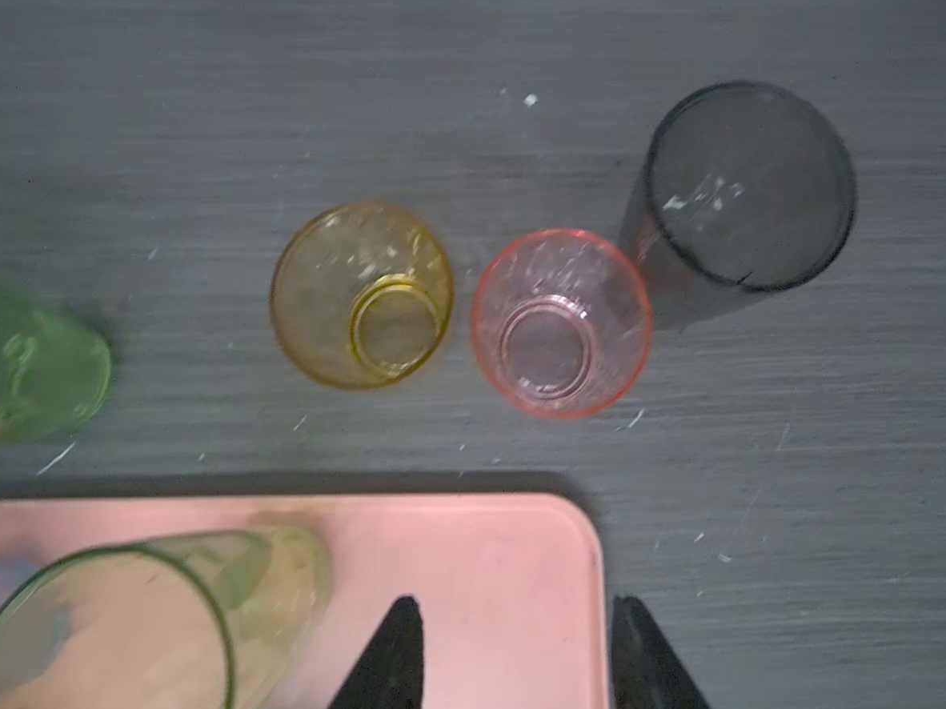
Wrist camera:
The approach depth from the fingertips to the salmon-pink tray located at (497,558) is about 154 millimeters.
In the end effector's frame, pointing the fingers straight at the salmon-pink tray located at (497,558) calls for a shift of 11 millimeters to the left and 168 millimeters down.
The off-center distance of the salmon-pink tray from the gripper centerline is 11 millimeters to the left.
